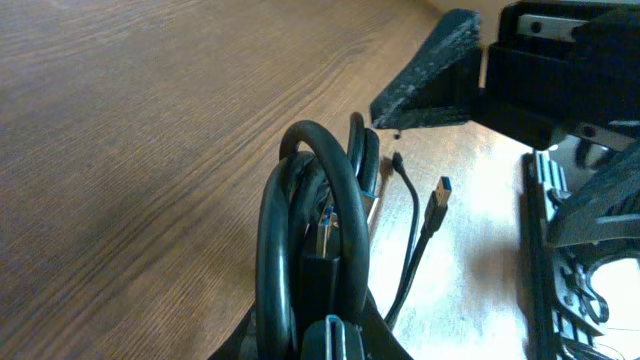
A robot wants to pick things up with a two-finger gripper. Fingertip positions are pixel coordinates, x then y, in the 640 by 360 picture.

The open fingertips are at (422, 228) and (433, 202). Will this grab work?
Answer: No

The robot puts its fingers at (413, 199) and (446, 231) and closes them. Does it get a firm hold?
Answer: Yes

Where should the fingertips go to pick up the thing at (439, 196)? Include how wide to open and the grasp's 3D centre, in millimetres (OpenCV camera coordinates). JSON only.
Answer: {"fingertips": [[412, 203], [444, 226]], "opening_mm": 43, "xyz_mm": [113, 36, 341]}

